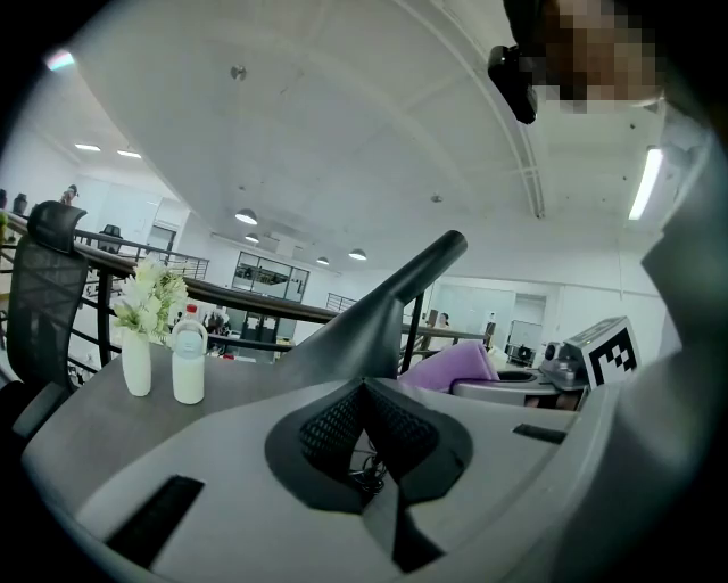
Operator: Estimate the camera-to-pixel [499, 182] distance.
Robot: 2206 mm
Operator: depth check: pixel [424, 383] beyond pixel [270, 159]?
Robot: No
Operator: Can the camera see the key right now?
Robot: No
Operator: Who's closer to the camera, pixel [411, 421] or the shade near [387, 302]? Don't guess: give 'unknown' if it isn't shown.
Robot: Pixel [411, 421]
